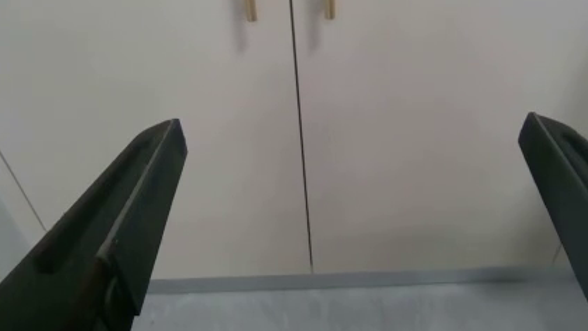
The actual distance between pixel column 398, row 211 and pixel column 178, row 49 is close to 373 mm.
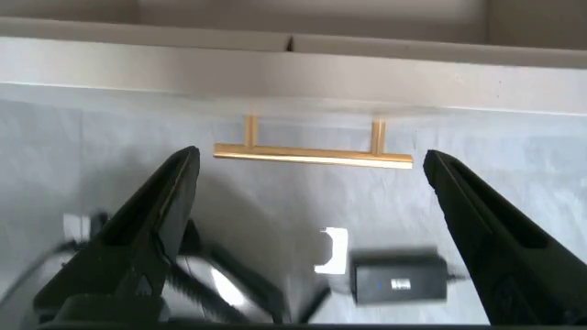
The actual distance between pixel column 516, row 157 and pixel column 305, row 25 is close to 831 mm.
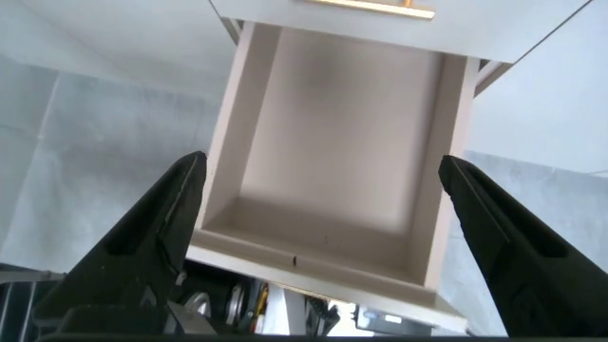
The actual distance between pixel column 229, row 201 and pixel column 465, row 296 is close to 733 mm.
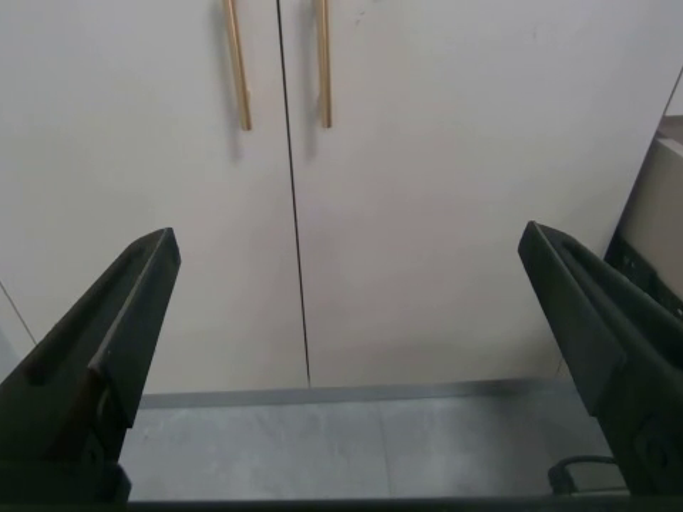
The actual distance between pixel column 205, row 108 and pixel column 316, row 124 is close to 111 mm.
